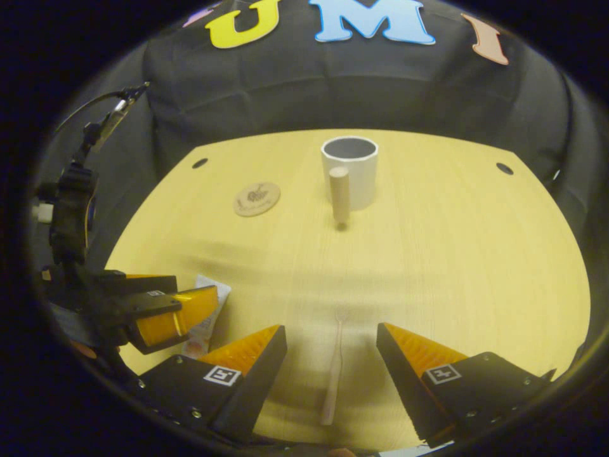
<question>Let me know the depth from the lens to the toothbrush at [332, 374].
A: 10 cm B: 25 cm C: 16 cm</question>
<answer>C</answer>
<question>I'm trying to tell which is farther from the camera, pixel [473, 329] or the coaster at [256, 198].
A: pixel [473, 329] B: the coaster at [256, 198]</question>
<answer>B</answer>
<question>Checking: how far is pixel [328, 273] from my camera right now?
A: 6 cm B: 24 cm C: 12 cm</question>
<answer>B</answer>
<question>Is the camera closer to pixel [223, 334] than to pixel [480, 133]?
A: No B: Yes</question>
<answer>B</answer>
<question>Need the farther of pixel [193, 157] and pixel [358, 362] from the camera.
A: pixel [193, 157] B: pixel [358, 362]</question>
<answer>A</answer>
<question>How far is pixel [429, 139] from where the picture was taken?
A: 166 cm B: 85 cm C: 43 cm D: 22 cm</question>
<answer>C</answer>
